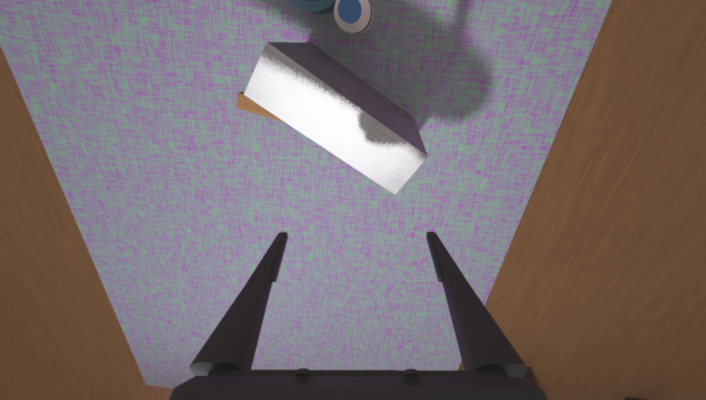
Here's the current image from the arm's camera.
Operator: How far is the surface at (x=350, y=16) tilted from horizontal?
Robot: 1 degree.
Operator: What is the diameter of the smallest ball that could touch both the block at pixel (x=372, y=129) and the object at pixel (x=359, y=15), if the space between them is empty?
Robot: 5 cm.
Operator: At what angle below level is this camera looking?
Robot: 62 degrees.
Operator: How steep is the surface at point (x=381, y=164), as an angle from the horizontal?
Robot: 0 degrees.
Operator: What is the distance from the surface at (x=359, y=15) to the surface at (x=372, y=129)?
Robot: 16 cm.
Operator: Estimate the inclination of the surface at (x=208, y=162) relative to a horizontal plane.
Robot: 0 degrees.
